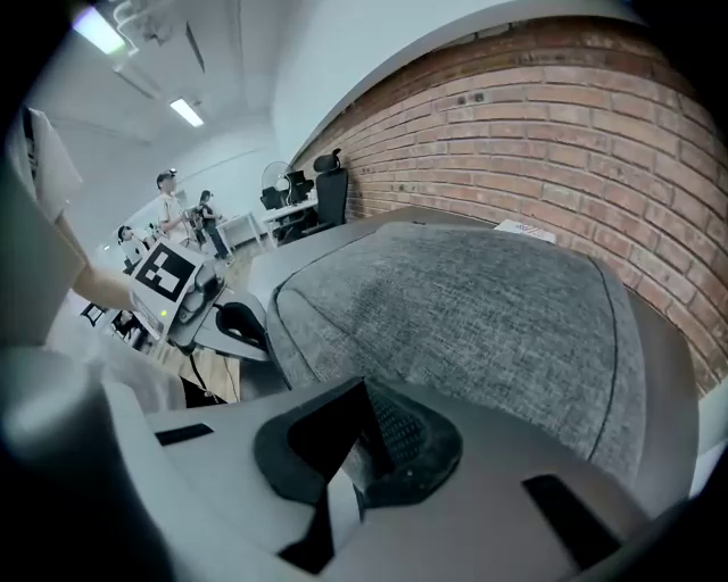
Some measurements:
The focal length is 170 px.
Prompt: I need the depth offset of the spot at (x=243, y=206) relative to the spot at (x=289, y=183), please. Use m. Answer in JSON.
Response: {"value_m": 1.61}

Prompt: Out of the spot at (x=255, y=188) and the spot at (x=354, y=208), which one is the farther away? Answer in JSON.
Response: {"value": "spot at (x=255, y=188)"}

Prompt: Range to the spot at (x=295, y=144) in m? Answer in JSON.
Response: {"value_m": 1.76}

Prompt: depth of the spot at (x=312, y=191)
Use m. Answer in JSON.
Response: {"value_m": 1.84}

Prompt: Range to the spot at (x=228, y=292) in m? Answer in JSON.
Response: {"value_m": 0.19}

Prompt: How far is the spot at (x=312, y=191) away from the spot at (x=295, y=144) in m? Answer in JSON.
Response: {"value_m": 0.79}

